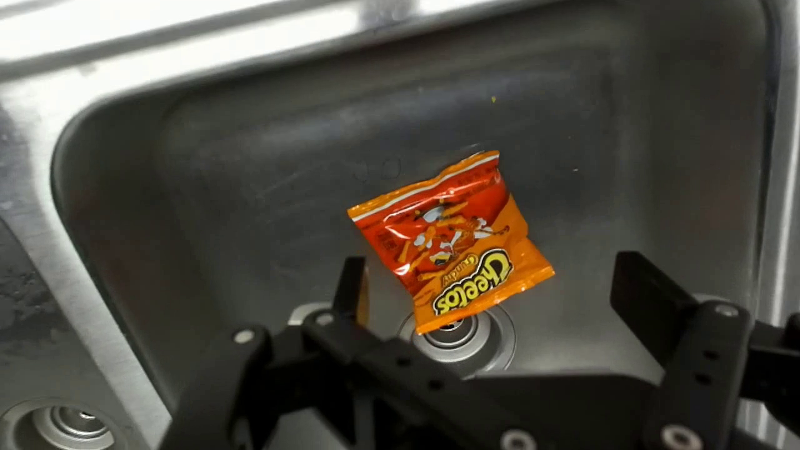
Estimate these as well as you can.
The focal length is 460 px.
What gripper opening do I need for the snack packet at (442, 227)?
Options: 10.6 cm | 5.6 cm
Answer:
10.6 cm
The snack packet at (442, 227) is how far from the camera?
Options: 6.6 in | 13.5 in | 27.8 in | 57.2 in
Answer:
13.5 in
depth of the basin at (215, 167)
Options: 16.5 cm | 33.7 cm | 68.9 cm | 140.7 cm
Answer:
33.7 cm
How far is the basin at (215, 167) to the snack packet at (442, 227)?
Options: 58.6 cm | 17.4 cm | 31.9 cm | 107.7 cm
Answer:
17.4 cm
